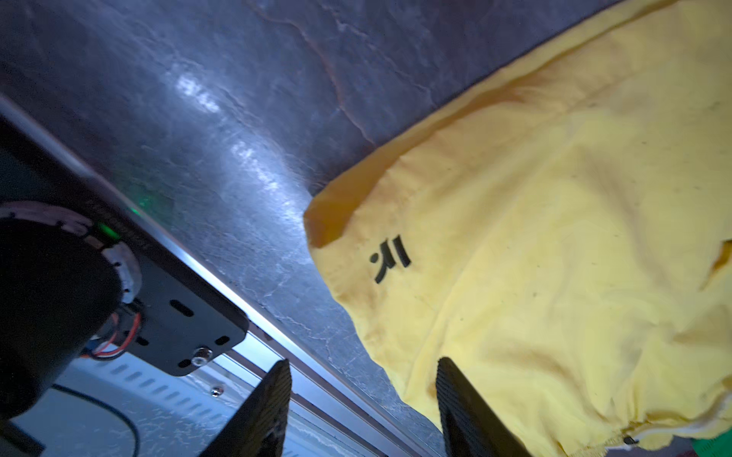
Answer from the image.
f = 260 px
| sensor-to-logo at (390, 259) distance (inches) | 6 |
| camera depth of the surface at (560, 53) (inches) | 5 |
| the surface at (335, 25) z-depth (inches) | 4 |
